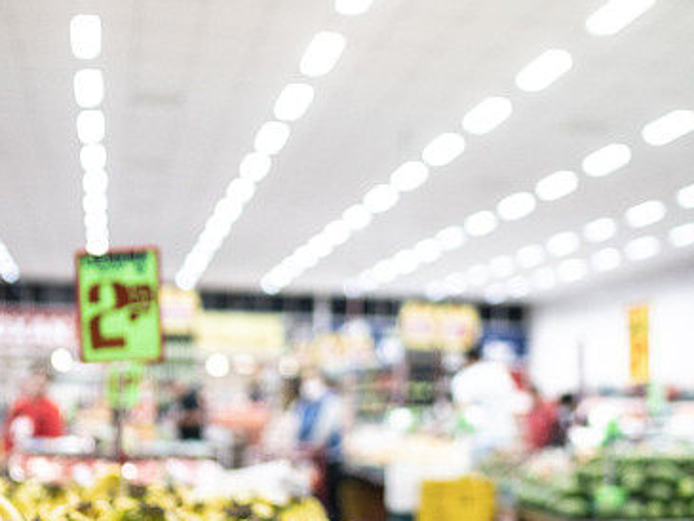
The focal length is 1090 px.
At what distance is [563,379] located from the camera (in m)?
28.2

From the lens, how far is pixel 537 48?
935cm

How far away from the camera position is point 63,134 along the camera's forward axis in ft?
42.2

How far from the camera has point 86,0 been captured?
341 inches

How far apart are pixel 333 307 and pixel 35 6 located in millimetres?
20400

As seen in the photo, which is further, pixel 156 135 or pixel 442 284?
pixel 442 284

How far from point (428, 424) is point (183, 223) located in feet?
20.3

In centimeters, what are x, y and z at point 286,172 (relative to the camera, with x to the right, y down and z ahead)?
(-79, -117, 1445)

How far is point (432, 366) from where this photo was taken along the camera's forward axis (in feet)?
57.6

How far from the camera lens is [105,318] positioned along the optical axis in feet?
19.8

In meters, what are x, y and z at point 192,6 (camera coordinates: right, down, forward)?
(-1.20, -2.00, 8.70)

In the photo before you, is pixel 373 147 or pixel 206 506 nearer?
pixel 206 506

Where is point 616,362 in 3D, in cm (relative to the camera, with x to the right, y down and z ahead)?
(647, 244, 2555)

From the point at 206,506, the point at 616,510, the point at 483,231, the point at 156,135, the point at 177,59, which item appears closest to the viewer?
the point at 206,506

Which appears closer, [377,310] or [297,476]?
[297,476]

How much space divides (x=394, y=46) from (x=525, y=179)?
5.61 m

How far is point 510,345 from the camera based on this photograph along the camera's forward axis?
3026 centimetres

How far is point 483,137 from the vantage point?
12.5 m

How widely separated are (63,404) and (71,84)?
12.1 meters

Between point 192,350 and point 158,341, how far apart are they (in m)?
16.3

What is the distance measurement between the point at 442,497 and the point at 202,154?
7119 mm

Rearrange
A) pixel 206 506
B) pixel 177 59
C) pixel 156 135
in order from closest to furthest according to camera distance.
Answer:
pixel 206 506 → pixel 177 59 → pixel 156 135

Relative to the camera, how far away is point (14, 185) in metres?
15.7
